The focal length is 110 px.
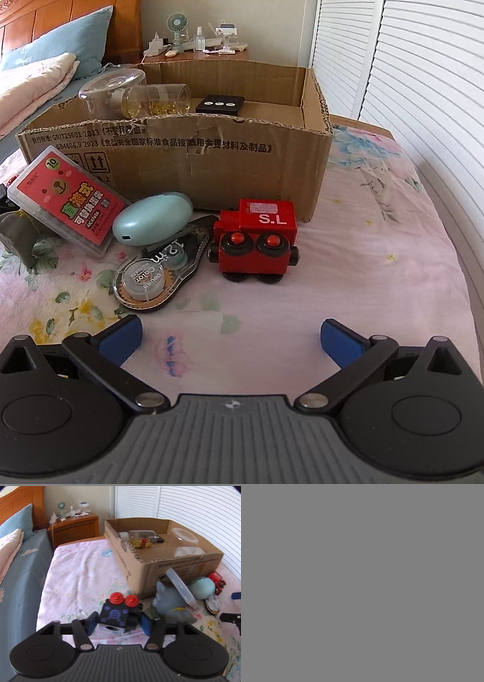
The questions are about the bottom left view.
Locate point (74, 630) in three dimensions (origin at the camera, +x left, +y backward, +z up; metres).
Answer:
(0.035, -0.077, -0.033)

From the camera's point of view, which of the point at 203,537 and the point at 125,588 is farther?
the point at 203,537

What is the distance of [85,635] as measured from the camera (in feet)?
0.237

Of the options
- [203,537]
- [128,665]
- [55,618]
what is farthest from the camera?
[203,537]

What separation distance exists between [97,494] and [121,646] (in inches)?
59.04

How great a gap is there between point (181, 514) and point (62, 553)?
64.3 centimetres

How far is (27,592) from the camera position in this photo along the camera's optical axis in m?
0.315

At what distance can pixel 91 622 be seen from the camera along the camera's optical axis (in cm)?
10.6

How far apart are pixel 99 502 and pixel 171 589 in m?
1.439

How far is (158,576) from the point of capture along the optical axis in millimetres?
149

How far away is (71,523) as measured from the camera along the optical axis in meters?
0.801

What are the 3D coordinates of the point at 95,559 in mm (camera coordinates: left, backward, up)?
(57, -263, 67)

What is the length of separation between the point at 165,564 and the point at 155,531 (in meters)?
0.290

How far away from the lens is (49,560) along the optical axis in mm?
710

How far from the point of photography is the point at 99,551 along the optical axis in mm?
286

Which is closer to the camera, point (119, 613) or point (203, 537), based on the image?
point (119, 613)

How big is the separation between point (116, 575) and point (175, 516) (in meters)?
0.608

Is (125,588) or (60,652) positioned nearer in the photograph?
(60,652)

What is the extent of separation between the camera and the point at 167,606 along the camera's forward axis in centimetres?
13.4

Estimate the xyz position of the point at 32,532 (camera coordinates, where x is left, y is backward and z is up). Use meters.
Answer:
(0.771, -0.677, 0.489)

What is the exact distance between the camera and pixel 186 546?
0.141 meters

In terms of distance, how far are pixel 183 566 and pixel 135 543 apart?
0.440 feet

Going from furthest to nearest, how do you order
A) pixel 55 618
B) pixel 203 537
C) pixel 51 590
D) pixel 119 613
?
pixel 203 537 > pixel 51 590 > pixel 55 618 > pixel 119 613
